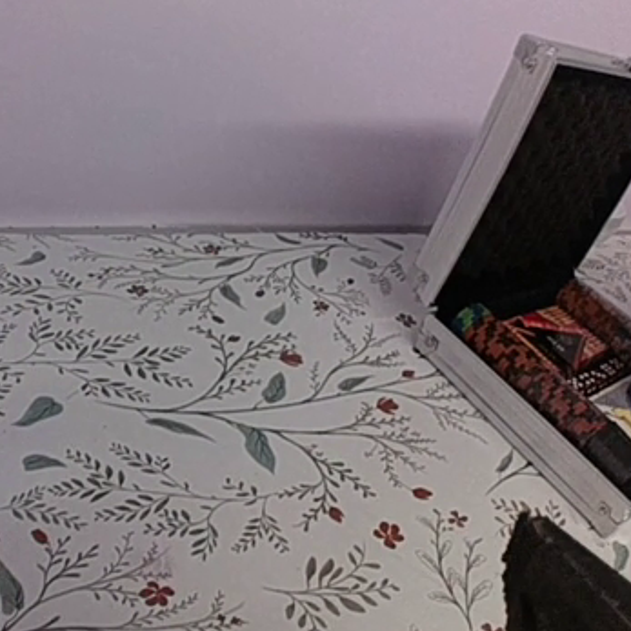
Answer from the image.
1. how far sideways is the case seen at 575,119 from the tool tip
22 centimeters to the right
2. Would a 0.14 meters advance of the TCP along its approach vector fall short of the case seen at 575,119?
Yes
